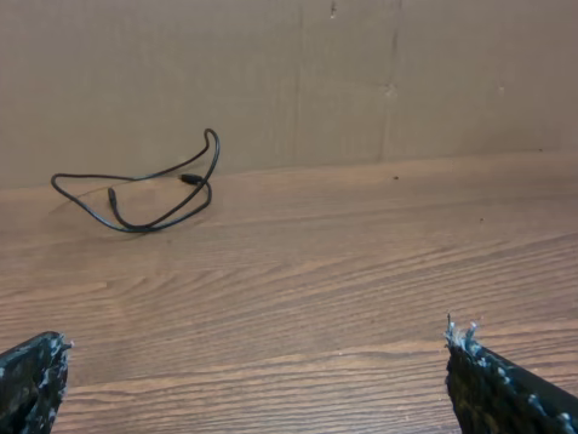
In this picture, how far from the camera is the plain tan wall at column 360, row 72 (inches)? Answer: I'd estimate 23.4 in.
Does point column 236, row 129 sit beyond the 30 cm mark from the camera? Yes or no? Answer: Yes
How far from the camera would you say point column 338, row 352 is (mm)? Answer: Roughly 314 mm from the viewpoint.
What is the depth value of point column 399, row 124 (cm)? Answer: I'd say 64.9 cm.
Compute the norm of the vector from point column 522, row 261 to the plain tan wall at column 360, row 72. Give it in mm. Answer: Just about 340 mm.
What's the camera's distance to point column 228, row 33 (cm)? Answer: Point column 228, row 33 sits about 52.9 cm away.
